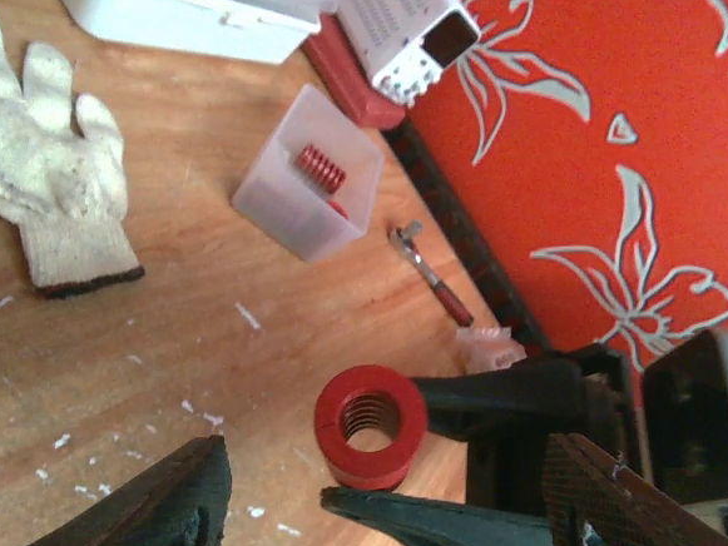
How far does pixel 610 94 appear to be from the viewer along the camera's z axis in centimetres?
62.2

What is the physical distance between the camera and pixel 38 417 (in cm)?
26.1

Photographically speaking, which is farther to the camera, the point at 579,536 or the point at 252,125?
the point at 252,125

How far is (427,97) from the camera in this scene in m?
0.761

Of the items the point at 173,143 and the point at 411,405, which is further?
the point at 173,143

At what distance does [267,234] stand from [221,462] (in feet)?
1.215

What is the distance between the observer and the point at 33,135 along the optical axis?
12.53 inches

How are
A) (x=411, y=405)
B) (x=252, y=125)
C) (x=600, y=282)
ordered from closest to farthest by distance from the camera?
(x=411, y=405), (x=252, y=125), (x=600, y=282)

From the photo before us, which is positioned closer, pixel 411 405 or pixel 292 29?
pixel 411 405

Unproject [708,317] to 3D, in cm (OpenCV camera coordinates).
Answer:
(44.8, 5.8, 61.2)

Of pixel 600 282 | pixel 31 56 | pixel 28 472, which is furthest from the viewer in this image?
pixel 600 282

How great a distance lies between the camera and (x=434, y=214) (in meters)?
0.753

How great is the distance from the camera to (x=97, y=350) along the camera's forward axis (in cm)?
29.8

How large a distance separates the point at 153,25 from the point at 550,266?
577mm

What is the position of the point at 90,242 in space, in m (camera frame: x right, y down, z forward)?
(-0.176, -0.020, 0.319)

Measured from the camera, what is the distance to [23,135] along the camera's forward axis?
12.45 inches

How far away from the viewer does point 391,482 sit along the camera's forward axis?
0.433 ft

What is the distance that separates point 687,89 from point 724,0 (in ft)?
0.308

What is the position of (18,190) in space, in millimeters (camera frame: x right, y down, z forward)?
(-209, -49, 301)

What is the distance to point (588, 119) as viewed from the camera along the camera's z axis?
643 mm

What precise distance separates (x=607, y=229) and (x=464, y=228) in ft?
0.653

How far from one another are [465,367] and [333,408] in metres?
0.463

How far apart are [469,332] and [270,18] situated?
40.0 cm
